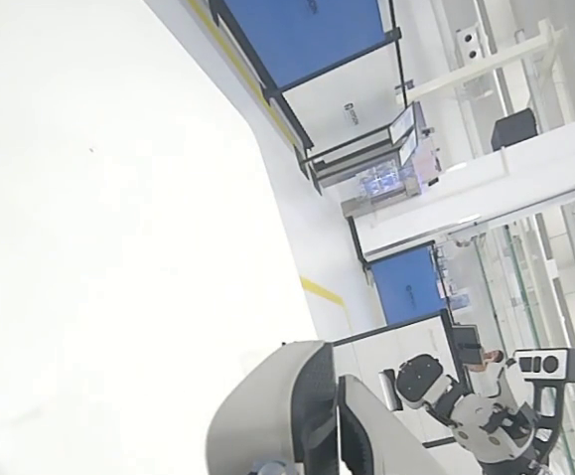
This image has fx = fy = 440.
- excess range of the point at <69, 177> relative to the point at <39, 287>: 59 mm
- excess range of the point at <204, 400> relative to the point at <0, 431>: 153 mm
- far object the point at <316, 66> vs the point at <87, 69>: the point at <316, 66>
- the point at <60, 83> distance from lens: 327 mm
